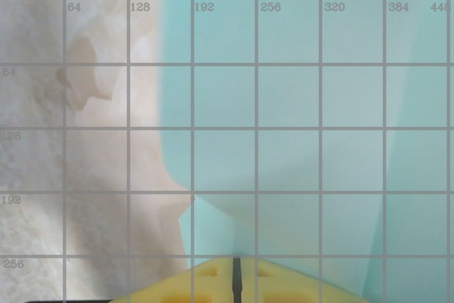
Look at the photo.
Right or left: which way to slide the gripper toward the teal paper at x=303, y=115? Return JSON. {"value": "right"}
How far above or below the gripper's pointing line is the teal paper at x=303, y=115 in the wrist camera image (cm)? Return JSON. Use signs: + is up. {"up_cm": 5.0}
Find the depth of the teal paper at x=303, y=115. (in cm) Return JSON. {"value_cm": 6.7}
